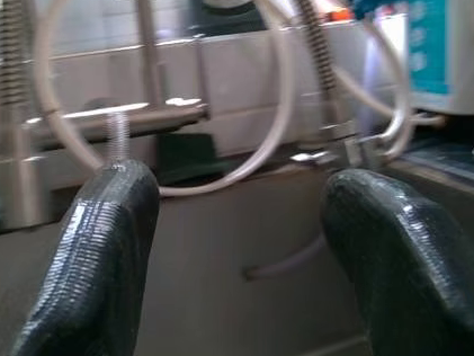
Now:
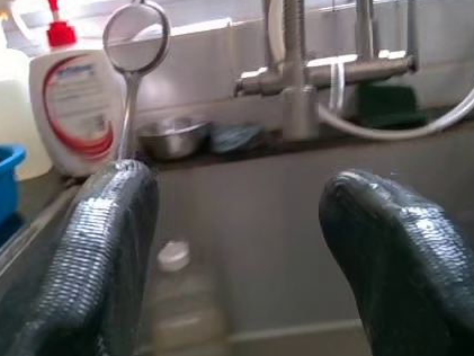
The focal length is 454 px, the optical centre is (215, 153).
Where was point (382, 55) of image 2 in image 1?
[170, 102]
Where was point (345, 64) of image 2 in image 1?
[129, 113]
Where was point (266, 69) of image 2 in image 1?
[39, 119]
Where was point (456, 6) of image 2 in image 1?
[247, 51]
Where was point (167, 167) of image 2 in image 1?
out of view
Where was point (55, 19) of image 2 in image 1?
out of view
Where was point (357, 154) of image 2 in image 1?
hidden
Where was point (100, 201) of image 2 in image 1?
on the gripper
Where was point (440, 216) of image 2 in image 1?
on the gripper
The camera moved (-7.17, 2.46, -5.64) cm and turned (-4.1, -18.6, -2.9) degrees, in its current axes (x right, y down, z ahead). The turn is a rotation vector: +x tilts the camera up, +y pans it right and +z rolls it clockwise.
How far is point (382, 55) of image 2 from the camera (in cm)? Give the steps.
In image 1: (170, 102)
Lens distortion: small
Corrected for the turn = (170, 102) rotated by (4.1, 18.6, 2.9) degrees = (323, 69)
Shift in x = 323 - 382 = -59 px
Pixels from centre = 323 - 215 = 108 px
Depth = (focal length * move right - pixels from centre * move ahead) / shift = (454 * (-7.17) - 108 * (-5.64)) / (-59) = (-3255.18 - (-609.12)) / (-59) = -2646.06 / (-59) = 44.8 cm
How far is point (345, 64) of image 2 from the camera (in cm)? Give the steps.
In image 1: (129, 113)
Lens distortion: small
Corrected for the turn = (129, 113) rotated by (4.1, 18.6, 2.9) degrees = (281, 80)
Shift in x = 281 - 345 = -64 px
Pixels from centre = 281 - 215 = 66 px
Depth = (focal length * move right - pixels from centre * move ahead) / shift = (454 * (-7.17) - 66 * (-5.64)) / (-64) = (-3255.18 - (-372.24)) / (-64) = -2882.94 / (-64) = 45.0 cm
